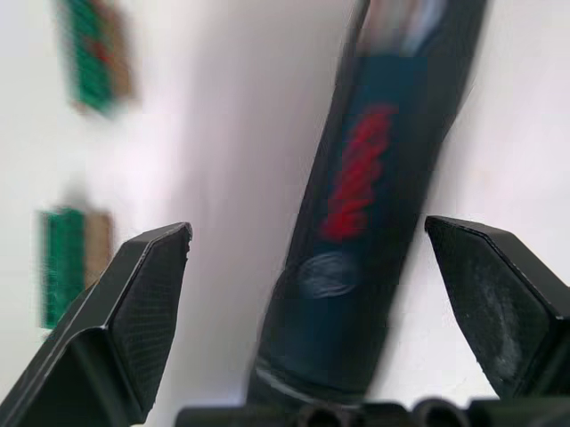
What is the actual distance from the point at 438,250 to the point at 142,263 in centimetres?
7.7

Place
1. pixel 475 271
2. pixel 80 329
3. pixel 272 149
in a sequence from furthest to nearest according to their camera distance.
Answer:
pixel 272 149 > pixel 475 271 > pixel 80 329

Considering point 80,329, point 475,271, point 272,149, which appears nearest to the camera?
point 80,329

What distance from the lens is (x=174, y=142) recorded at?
5.07 inches

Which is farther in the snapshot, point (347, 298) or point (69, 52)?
point (69, 52)

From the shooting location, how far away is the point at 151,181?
0.129 meters

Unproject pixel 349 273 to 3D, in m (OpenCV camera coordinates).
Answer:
(0.016, 0.015, 0.088)

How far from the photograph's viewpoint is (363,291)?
3.49 inches

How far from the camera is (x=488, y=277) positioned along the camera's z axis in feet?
0.245

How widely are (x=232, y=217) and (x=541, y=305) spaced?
0.294ft

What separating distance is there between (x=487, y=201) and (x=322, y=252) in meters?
0.056

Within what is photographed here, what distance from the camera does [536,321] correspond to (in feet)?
0.204

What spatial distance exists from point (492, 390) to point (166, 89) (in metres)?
0.141

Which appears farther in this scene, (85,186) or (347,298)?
(85,186)

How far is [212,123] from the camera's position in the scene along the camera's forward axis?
126 mm

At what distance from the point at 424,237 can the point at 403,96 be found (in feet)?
0.153

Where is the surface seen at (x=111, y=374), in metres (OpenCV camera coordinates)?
(-0.031, 0.029, 0.062)

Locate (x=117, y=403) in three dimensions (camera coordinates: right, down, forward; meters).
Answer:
(-0.031, 0.035, 0.063)

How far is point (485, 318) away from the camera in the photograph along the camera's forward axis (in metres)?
0.076

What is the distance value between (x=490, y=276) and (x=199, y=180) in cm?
9.5

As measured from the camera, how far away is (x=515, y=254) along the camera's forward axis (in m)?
0.071

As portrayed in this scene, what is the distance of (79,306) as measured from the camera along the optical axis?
0.062 m

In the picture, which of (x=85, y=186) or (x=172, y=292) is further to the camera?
(x=85, y=186)
